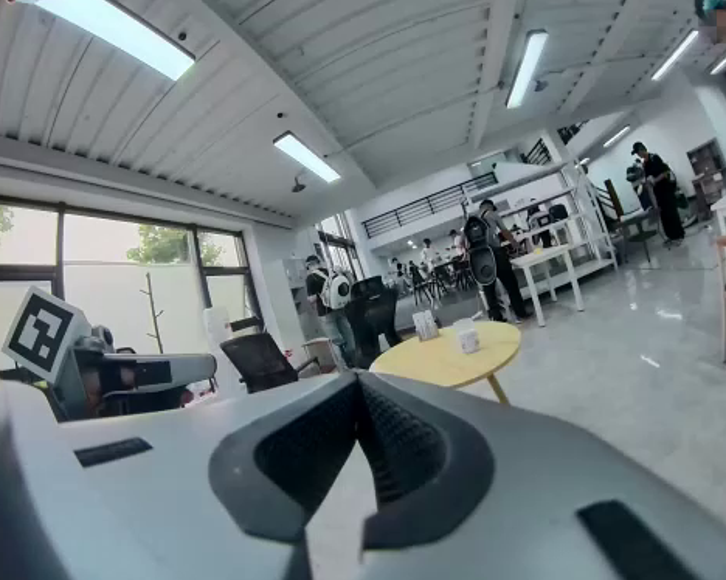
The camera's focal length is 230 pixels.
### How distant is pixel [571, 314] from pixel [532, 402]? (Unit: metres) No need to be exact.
distance from pixel [532, 402] to pixel [571, 314] is roughly 1.6 m

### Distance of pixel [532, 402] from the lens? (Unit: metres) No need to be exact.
Seen from the camera, pixel [532, 402] lies at a depth of 1.3 m.

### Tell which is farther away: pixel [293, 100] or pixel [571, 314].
Depth comparison of pixel [293, 100] and pixel [571, 314]: the farther is pixel [571, 314].

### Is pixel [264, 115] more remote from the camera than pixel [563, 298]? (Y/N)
N

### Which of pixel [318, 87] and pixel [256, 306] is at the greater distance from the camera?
Measured from the camera, the farther of pixel [318, 87] and pixel [256, 306] is pixel [256, 306].

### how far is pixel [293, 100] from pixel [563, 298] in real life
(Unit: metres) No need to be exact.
The segment joining pixel [563, 298] and pixel [293, 100] has a length of 4.0 m.

